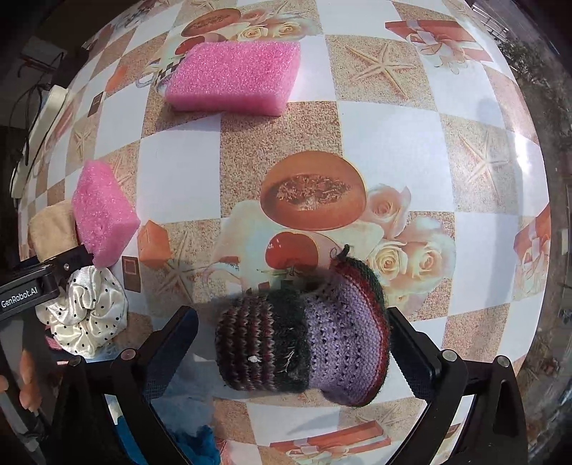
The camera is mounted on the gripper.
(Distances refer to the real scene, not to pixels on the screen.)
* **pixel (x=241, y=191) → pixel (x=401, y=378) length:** 15.2 centimeters
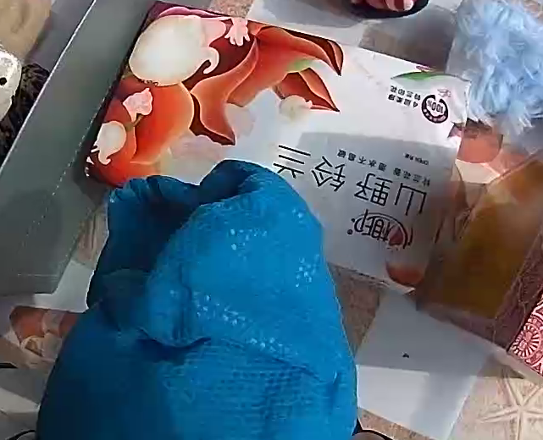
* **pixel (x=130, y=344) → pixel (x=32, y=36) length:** 26.6 centimeters
